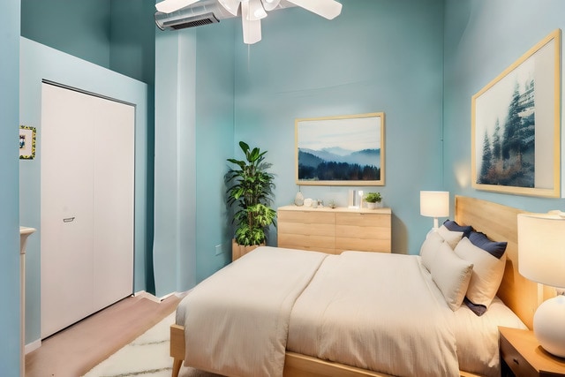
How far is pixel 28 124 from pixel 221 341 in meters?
2.24

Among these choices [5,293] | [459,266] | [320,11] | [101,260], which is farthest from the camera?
[101,260]

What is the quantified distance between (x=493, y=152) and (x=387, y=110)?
6.42 feet

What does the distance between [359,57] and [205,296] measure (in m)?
3.59

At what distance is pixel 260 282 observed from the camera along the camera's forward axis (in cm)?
206

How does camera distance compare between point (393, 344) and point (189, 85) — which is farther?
point (189, 85)

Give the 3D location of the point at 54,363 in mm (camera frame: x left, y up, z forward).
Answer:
(1701, -1303, 2150)

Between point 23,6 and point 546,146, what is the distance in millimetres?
4549

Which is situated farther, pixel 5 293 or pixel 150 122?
pixel 150 122

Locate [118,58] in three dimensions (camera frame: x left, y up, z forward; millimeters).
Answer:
(2201, 1744, 3877)

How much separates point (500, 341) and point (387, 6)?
399 centimetres

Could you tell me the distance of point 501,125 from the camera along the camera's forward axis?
1.94m

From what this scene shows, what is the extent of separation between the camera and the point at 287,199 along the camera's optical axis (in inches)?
170

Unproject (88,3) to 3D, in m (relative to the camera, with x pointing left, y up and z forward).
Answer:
(2.42, 2.32, 3.61)

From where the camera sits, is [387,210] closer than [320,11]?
No

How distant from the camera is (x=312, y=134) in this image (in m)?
4.16

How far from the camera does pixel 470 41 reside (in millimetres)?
2557

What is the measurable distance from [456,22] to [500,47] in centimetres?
131

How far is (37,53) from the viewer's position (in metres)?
2.32

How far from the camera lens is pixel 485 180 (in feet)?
7.22

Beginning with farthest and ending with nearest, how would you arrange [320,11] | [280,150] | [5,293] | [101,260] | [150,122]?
1. [280,150]
2. [150,122]
3. [101,260]
4. [320,11]
5. [5,293]

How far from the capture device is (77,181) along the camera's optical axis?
2.73 metres

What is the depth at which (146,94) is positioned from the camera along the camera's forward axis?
3.49 metres
